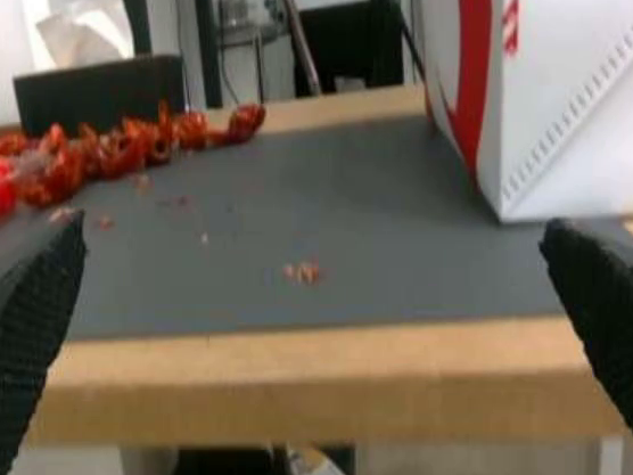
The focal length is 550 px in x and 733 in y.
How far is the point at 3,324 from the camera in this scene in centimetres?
8.2

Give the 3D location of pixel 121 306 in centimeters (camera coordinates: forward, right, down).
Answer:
(26.7, -9.8, 2.6)

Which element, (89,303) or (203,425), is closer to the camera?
(203,425)

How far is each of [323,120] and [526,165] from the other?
384 mm

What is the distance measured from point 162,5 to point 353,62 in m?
1.625

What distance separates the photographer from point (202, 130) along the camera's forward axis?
0.579 metres

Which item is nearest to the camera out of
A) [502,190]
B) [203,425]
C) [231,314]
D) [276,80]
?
[203,425]

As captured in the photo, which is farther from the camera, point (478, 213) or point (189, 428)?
point (478, 213)

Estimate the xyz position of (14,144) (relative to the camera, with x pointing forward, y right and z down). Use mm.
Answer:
(563, -328, -75)

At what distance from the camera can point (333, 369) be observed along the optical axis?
0.204 meters

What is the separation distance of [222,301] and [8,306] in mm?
178

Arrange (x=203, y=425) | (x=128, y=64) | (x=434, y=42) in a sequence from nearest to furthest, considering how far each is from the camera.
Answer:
(x=203, y=425), (x=434, y=42), (x=128, y=64)

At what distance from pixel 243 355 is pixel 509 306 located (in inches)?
4.19

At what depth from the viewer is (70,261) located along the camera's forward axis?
10.6cm

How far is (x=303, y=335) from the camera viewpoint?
0.228 meters

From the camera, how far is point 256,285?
0.889 feet

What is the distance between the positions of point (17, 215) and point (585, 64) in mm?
402

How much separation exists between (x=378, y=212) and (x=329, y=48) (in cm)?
244.4

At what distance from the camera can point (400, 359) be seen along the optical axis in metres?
0.206

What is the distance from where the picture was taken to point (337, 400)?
7.84 inches

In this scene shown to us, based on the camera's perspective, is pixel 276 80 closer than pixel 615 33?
No

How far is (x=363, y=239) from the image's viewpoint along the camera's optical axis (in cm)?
30.5

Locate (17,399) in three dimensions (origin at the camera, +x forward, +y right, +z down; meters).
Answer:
(0.086, -0.049, 0.020)
